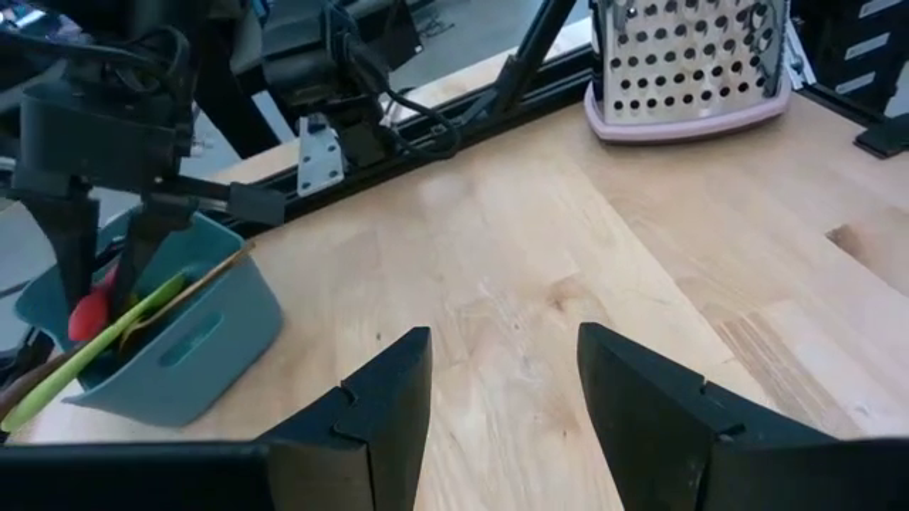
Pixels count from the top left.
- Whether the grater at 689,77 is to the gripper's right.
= yes
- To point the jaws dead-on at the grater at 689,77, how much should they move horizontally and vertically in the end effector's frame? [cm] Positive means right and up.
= 16.3, 6.8
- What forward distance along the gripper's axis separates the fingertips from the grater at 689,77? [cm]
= 27.5
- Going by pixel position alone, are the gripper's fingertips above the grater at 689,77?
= no
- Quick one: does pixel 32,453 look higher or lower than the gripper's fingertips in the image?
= lower
